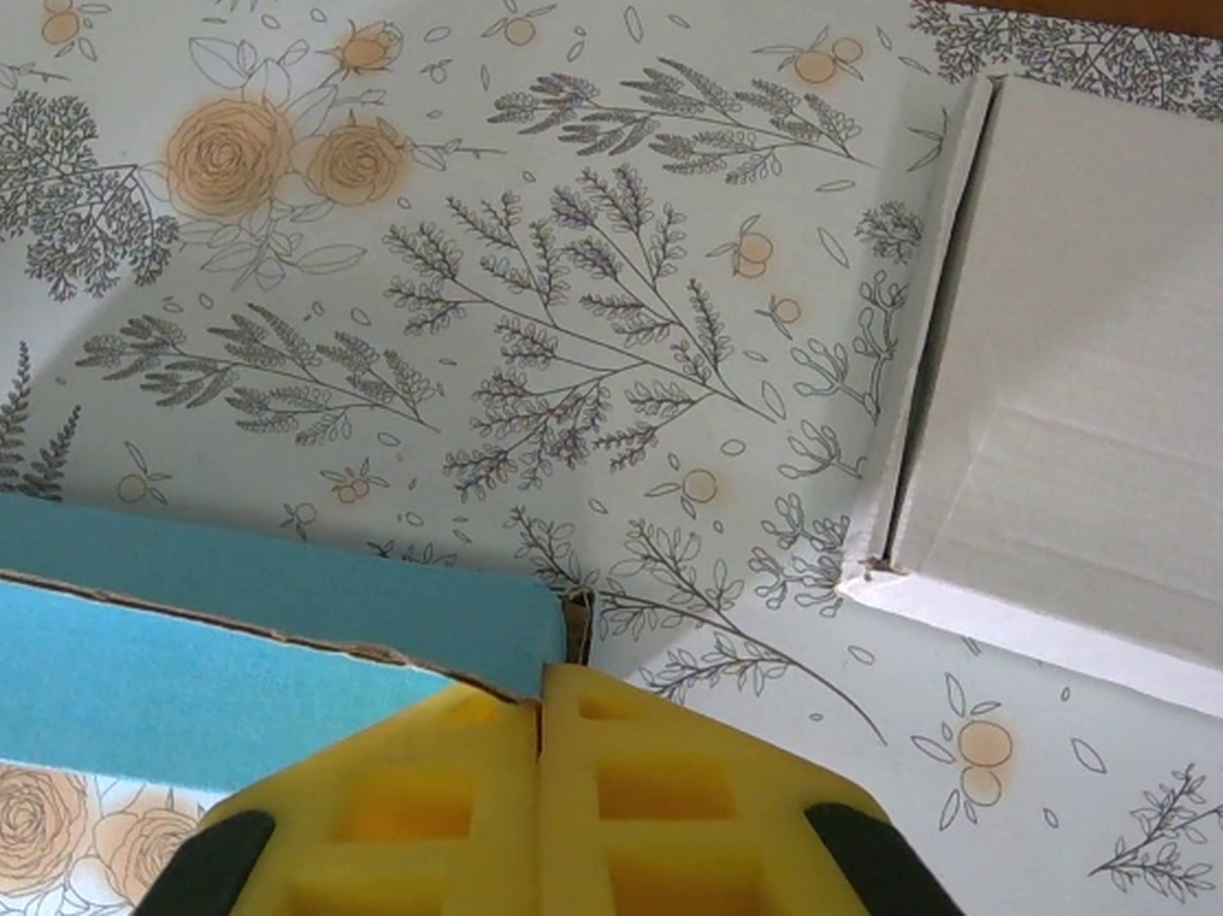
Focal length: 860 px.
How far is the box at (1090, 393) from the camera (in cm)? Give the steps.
True size ≈ 13.7 cm
Opposite edges: (1029, 654), (1158, 112)
Size in pixels = sqrt((1158 - 1029)^2 + (654 - 112)^2) = 557 px
Distance from the camera = focal length * true size / size in pixels = 860 * 13.7 / 557 = 21.2 cm
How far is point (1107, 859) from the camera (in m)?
0.204
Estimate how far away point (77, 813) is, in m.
0.227
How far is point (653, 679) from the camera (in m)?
0.222
